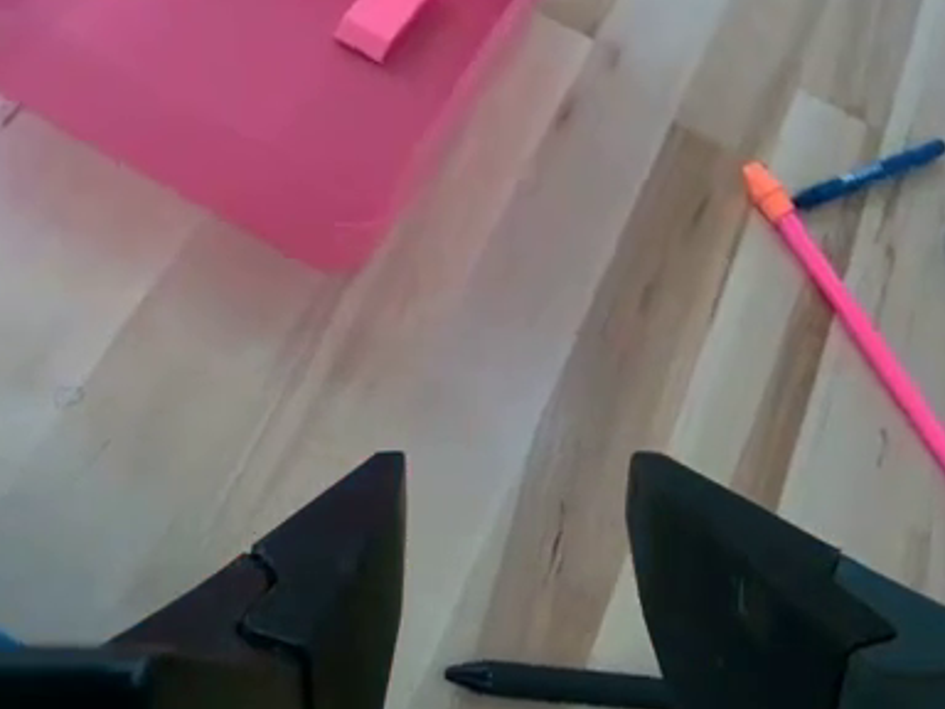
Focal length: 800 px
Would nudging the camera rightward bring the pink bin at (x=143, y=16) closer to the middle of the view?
no
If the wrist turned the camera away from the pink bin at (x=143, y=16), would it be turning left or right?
right
